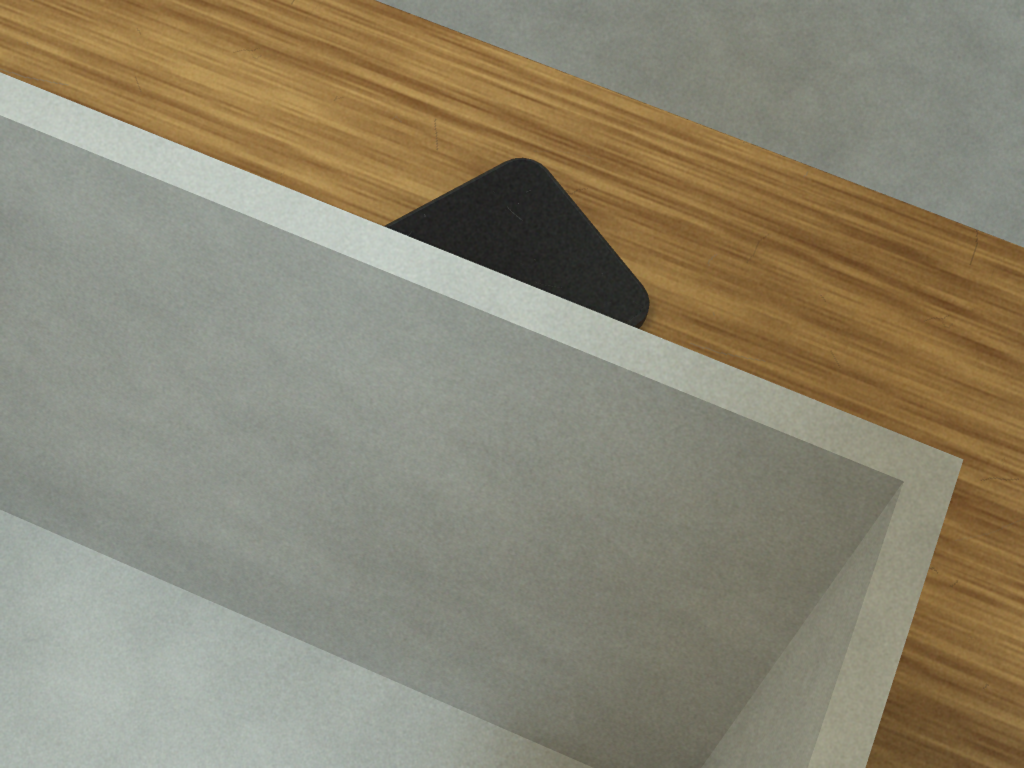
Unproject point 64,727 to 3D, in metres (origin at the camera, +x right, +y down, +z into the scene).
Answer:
(-0.122, 0.093, 0.453)

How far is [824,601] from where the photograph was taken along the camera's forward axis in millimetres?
305

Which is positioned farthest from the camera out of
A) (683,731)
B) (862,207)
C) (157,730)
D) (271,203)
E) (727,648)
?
(862,207)

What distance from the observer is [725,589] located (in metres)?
0.327

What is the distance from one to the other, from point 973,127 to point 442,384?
1.556 metres

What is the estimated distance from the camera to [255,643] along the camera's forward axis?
468 millimetres

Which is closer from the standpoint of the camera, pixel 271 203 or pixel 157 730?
pixel 271 203

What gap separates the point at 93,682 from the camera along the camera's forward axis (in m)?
0.460

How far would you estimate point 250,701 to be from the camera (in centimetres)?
46.1

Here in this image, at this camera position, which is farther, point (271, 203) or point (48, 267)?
point (48, 267)

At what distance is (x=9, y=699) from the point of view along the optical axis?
0.456 metres

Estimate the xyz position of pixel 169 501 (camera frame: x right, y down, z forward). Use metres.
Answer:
(-0.085, 0.029, 0.415)

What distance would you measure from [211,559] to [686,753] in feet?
0.438

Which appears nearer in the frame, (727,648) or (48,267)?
(48,267)

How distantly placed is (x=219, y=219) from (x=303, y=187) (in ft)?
0.863

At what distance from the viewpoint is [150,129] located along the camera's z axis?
1.800 ft

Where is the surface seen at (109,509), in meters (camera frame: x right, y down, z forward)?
(-0.106, 0.033, 0.440)

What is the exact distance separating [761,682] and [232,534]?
0.456ft

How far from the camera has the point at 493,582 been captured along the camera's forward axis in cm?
37.3

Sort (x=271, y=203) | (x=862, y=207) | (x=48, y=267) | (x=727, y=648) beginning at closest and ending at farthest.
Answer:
(x=271, y=203) < (x=48, y=267) < (x=727, y=648) < (x=862, y=207)

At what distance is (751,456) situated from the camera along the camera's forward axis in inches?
10.95

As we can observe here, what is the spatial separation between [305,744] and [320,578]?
63 millimetres

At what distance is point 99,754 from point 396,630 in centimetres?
9.2
